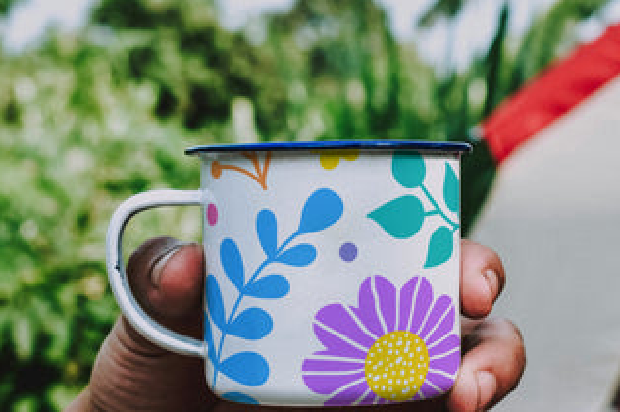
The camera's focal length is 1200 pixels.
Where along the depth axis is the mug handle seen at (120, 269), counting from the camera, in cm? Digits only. 39.5
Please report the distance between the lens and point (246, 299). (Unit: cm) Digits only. 36.3
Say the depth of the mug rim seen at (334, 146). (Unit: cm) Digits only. 34.8
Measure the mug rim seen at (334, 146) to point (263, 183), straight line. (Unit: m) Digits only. 0.026
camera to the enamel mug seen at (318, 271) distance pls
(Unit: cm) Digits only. 35.6
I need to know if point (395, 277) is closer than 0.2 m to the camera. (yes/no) No
